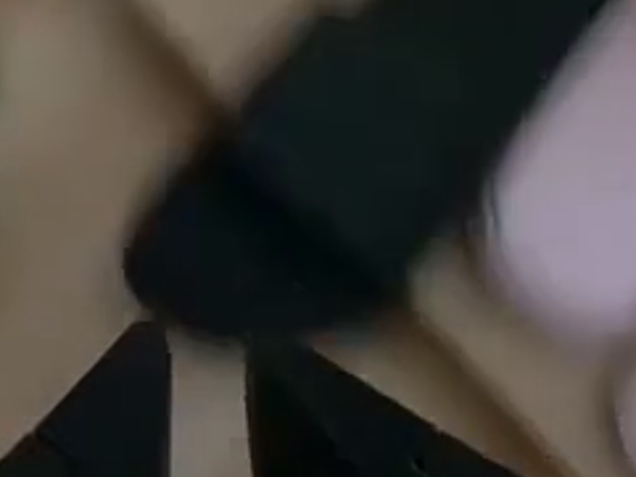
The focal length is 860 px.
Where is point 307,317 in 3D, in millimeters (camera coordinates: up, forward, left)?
(-29, 319, 5)

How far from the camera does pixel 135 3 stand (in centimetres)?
36.8

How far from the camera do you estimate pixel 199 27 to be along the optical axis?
1.207ft

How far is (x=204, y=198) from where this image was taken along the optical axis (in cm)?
31.9

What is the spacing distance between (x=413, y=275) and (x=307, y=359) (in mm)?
245

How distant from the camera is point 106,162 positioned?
388 mm

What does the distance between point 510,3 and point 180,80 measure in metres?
0.145

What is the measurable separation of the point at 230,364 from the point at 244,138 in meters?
0.110

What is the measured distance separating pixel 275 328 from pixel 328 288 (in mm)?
25

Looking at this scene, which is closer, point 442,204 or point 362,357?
point 442,204

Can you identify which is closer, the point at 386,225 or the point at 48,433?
the point at 48,433

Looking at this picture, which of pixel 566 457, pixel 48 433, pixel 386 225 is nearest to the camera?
pixel 48 433

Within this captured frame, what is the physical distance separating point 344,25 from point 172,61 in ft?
0.291

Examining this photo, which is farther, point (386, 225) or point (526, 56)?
point (526, 56)

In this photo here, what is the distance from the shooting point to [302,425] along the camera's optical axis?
0.082 meters

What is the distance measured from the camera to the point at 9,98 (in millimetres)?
381

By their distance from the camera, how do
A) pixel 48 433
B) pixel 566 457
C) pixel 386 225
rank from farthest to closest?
pixel 566 457 → pixel 386 225 → pixel 48 433

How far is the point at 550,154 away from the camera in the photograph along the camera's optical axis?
1.166 ft

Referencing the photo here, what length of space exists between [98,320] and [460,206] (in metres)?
0.158

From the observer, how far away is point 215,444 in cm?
37.2

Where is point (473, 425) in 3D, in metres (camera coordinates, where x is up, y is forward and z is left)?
(-0.079, 0.386, -0.063)

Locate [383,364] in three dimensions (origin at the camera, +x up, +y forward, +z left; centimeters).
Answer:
(-5.6, 39.3, -2.7)

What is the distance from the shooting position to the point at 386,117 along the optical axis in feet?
1.126
